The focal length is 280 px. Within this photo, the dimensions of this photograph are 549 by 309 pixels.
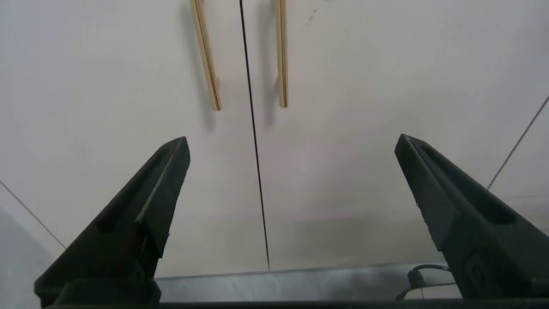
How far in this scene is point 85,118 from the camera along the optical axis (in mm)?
352

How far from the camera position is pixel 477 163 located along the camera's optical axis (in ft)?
1.450

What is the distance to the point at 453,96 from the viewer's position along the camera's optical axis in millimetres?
357

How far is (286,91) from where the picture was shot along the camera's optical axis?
0.316 metres

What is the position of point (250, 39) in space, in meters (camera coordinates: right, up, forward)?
(-0.023, 0.127, 0.298)

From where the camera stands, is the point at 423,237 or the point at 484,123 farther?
the point at 423,237

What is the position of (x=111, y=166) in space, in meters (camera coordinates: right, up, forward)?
(-0.236, -0.012, 0.408)

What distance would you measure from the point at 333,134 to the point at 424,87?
0.417 ft

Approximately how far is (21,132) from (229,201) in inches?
11.79

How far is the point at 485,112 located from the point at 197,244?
1.752 feet

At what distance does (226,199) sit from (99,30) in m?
0.293

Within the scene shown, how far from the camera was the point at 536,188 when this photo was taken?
1.625ft

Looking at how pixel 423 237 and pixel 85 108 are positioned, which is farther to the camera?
pixel 423 237

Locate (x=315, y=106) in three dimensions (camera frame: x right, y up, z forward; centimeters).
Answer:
(5.5, 6.6, 35.8)

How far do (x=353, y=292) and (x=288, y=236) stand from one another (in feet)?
1.048

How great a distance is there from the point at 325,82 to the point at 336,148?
4.33 inches

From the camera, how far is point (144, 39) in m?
0.291

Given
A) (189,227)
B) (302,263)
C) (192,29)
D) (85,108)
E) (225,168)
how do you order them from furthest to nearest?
(302,263) → (189,227) → (225,168) → (85,108) → (192,29)

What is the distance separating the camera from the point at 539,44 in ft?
1.034

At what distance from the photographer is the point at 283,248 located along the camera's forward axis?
1.932 feet

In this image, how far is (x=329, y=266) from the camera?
65.2 cm

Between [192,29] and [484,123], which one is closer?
[192,29]

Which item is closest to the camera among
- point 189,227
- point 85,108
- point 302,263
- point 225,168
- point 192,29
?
point 192,29
